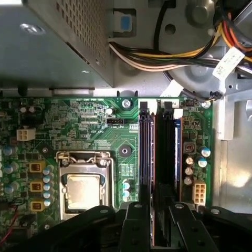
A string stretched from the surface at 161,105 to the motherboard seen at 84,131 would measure 7.5 cm.
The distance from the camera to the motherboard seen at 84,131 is 19.4 cm.
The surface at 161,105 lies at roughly 17.2 cm from the camera.
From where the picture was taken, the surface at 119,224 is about 10.3 cm away.
